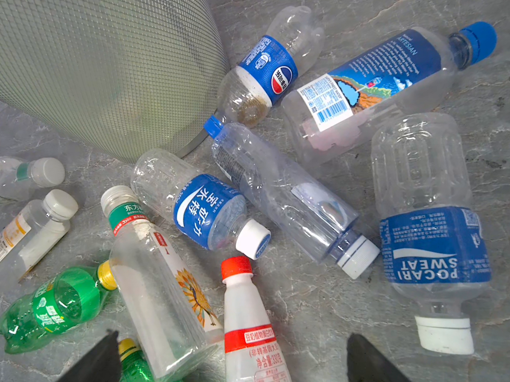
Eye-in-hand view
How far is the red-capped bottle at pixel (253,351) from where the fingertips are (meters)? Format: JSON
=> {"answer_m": 0.137}
